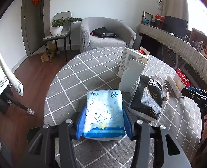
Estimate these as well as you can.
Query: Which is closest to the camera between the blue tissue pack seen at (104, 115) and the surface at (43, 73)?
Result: the blue tissue pack seen at (104, 115)
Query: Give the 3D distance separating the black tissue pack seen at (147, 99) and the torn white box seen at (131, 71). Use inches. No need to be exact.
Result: ~2 in
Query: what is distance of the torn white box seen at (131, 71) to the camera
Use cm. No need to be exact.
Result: ~12 cm
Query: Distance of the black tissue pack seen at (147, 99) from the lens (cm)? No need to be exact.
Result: ~12 cm
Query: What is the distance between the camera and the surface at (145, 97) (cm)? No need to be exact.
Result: ~12 cm
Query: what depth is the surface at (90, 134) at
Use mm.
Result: ~83 mm
